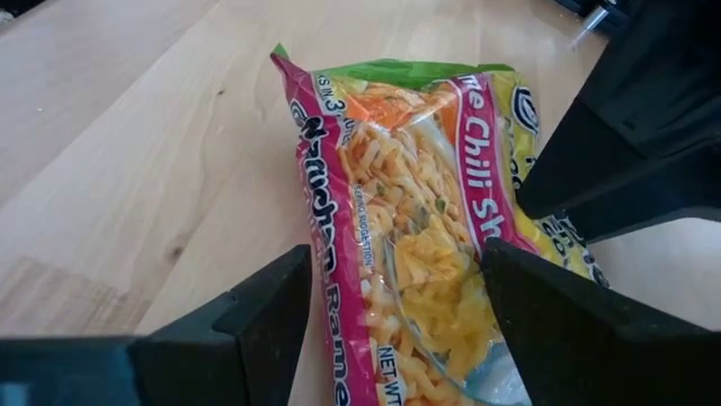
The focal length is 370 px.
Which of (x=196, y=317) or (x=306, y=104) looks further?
(x=306, y=104)

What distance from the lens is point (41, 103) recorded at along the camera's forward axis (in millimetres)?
107

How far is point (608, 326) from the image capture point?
0.06 meters

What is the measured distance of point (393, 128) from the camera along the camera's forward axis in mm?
116

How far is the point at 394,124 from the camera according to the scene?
117 mm

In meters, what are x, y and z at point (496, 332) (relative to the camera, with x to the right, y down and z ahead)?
(0.038, 0.036, 0.102)

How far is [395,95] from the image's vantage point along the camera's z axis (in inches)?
4.89

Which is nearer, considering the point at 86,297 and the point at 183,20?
the point at 86,297

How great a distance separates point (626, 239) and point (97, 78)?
0.23m

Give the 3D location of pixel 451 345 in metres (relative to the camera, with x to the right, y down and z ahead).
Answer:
(0.024, 0.038, 0.099)

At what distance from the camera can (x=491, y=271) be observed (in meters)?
0.10

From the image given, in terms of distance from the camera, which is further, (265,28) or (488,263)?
(265,28)

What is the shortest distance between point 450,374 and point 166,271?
78 millimetres

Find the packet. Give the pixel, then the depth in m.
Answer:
[407,169], 0.112 m

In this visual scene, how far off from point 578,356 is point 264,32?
6.09 inches

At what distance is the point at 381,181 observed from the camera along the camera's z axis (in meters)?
0.11

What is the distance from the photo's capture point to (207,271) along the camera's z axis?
3.82 inches

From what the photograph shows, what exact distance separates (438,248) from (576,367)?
0.05 metres
